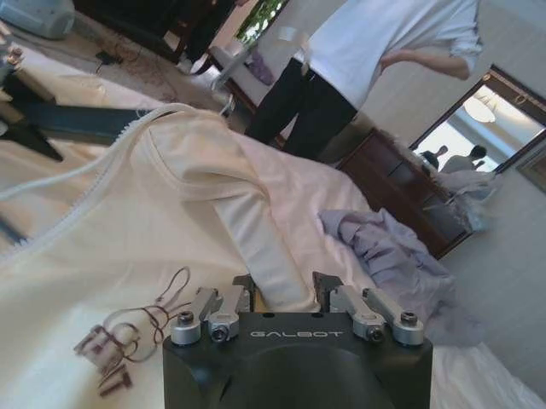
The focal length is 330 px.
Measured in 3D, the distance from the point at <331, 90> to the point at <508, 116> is 7.4 ft.
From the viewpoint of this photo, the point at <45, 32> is 6.2 ft away.
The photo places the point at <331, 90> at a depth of 4.2 ft.
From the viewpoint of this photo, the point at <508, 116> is 8.9 ft away.
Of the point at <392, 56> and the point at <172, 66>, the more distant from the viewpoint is the point at <172, 66>.
